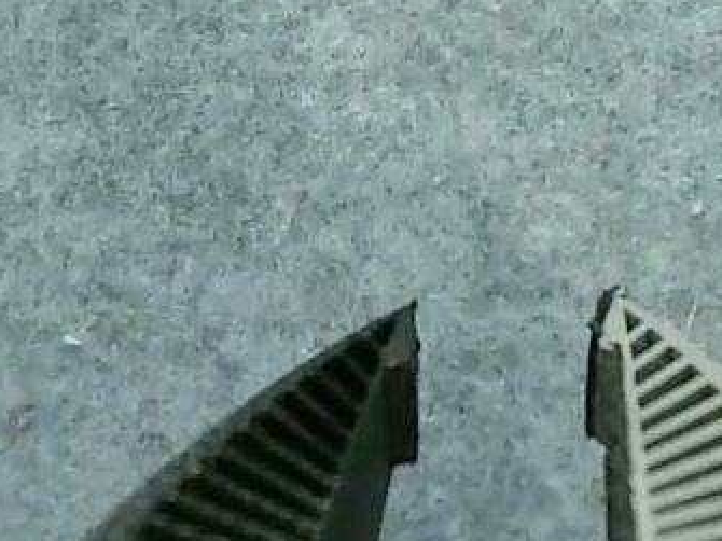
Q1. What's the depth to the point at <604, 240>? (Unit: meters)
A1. The depth is 0.146 m.

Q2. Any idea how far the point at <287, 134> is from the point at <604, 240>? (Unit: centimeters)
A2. Roughly 5.6 cm.

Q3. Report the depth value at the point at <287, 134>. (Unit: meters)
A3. It's 0.165 m away.

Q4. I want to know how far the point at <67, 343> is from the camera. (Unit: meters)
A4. I'd say 0.168 m.

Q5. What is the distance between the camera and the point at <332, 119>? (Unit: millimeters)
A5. Looks like 163 mm.

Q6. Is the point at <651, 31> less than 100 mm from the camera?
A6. No

